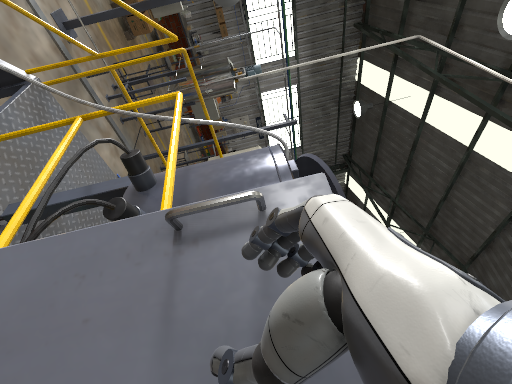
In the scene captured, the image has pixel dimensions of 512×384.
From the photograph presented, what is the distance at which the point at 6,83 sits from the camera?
5.125 feet

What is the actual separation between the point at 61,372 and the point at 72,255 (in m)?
0.141

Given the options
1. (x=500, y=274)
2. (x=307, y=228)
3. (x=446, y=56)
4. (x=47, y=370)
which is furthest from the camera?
(x=500, y=274)

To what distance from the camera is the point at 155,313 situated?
31.3 centimetres

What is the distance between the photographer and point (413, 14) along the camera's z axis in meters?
5.977

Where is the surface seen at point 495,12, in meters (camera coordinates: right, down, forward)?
(4.159, -3.117, 4.501)

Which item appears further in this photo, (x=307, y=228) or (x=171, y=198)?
(x=171, y=198)

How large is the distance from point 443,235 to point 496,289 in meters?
1.789

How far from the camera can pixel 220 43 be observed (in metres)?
7.414

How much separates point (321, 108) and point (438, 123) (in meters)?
3.920

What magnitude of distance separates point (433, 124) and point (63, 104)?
7556 millimetres

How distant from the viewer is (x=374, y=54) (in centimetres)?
753.9

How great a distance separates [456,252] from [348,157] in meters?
5.012

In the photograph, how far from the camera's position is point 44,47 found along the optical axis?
258.7 centimetres

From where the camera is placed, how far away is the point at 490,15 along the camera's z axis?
15.127 feet

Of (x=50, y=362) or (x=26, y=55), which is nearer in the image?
(x=50, y=362)

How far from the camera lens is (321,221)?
4.62 inches

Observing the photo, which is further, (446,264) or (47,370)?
(47,370)

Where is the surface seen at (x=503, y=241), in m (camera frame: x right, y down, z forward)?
(5.595, 1.119, 5.859)

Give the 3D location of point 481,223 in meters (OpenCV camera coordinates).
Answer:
(5.459, 0.763, 6.275)

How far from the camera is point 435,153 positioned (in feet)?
22.285

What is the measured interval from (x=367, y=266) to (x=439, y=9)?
7515 mm

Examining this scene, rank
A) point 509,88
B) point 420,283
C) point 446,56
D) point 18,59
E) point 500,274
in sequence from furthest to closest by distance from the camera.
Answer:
point 500,274
point 446,56
point 509,88
point 18,59
point 420,283
